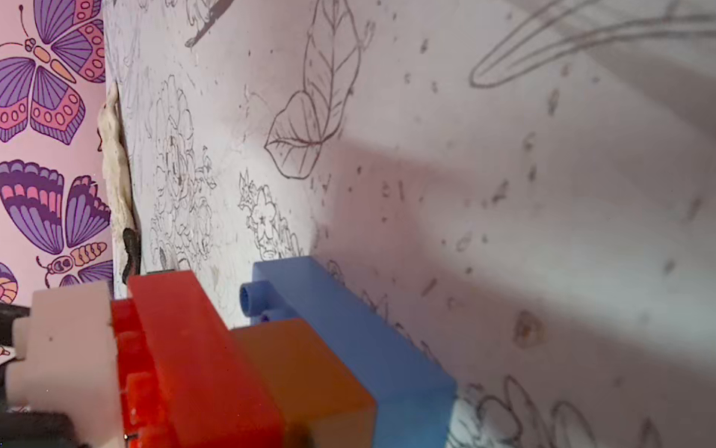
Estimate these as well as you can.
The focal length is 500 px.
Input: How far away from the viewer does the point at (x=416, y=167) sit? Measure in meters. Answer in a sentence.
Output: In camera coordinates, the point at (x=416, y=167) has a depth of 0.116 m.
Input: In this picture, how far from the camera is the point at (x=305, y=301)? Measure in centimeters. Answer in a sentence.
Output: The camera is separated from the point at (x=305, y=301) by 13.5 cm.
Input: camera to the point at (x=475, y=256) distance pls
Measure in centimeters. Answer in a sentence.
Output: The point at (x=475, y=256) lies at roughly 10.6 cm from the camera.
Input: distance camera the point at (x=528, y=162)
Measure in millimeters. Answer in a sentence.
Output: Along the camera's viewing axis, the point at (x=528, y=162) is 94 mm out.
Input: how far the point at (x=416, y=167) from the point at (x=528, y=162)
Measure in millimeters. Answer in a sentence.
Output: The distance separating the point at (x=416, y=167) and the point at (x=528, y=162) is roughly 27 mm.
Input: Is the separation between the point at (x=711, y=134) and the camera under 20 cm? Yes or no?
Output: yes
